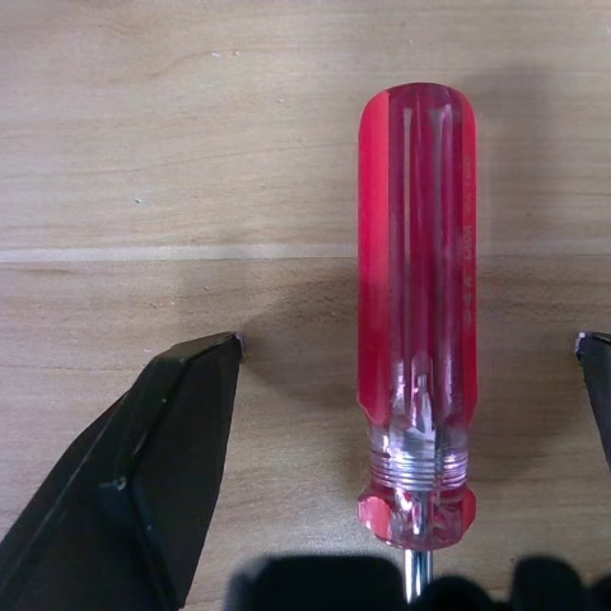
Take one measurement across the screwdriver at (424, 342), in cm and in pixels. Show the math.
True span ≈ 2.2 cm
Edge pixels: (358, 342), (476, 342)
Span in the image = 476 − 358 = 118 px
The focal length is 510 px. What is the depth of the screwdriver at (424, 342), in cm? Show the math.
Distance = focal length × true span / span in the image = 510 × 2.2 / 118 = 9.5 cm
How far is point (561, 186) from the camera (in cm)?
10.9
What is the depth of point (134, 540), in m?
0.062
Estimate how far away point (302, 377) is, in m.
0.106
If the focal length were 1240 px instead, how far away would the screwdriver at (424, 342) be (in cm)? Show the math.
Distance = focal length × true span / span in the image = 1240 × 2.2 / 118 = 23.1 cm
